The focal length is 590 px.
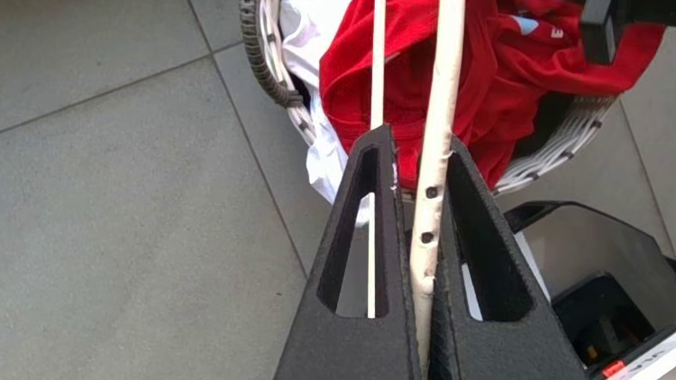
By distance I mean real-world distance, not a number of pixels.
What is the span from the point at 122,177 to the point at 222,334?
25.7 centimetres

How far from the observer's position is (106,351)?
80.2 centimetres

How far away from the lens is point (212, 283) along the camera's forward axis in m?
0.832

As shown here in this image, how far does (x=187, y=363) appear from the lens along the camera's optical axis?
83.1cm

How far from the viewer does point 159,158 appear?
0.807m

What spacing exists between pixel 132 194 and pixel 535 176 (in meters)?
0.525

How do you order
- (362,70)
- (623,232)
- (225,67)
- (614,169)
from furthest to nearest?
1. (614,169)
2. (225,67)
3. (623,232)
4. (362,70)

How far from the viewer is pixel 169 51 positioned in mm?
803

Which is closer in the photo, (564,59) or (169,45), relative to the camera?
(564,59)

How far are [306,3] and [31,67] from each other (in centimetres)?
43.7

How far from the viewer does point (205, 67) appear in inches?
32.11

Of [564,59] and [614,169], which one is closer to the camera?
[564,59]

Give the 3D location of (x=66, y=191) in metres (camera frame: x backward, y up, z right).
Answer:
(-0.780, -0.001, -0.354)

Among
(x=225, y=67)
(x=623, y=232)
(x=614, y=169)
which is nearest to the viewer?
(x=623, y=232)

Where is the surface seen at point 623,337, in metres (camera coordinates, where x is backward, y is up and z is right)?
(-0.709, -0.179, 0.347)

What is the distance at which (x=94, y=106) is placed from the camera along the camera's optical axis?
784 millimetres

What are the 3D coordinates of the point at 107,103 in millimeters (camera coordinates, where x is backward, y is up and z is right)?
(-787, 116, -304)

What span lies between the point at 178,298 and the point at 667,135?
849 millimetres

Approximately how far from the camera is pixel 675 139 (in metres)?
1.007

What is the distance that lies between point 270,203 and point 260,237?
0.051 m

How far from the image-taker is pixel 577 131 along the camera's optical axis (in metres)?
0.582

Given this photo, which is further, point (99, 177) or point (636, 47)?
point (99, 177)

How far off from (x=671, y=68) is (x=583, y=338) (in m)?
0.568
